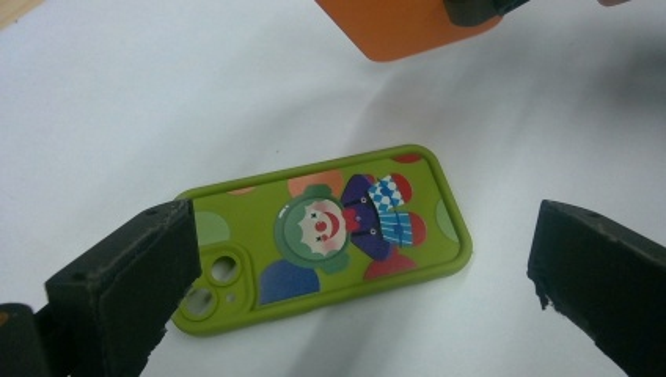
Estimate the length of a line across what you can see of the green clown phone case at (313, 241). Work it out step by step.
Physical size ≈ 7.3 cm
Endpoints: (298, 168), (327, 303)
Apparent size = √((327 - 298)² + (303 - 168)²) = 138 px
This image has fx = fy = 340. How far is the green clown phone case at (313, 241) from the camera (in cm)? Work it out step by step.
Depth = focal length × physical size / apparent size = 340 × 7.3 / 138 = 18.0 cm
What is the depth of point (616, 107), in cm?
22.3
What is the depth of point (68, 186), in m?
0.20
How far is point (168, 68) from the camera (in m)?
0.24
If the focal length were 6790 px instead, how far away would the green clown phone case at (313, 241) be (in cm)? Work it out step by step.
Depth = focal length × physical size / apparent size = 6790 × 7.3 / 138 = 359.2 cm
